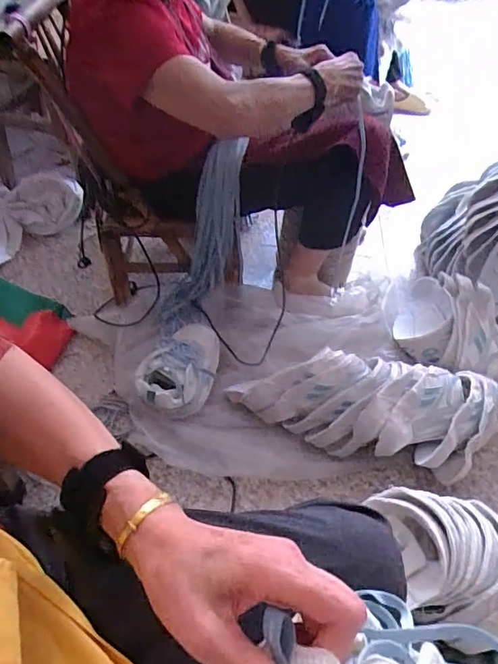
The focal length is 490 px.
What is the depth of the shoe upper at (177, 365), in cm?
99.0
